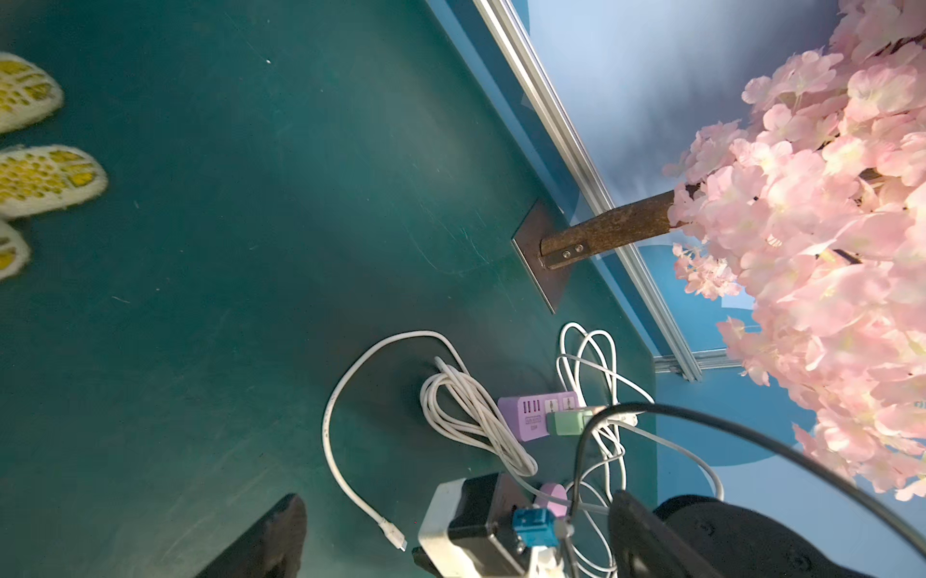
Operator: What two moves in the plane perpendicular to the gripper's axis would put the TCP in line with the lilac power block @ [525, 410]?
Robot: right by 8.2 cm, then down by 18.0 cm
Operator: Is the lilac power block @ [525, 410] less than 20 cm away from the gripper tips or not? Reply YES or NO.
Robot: NO
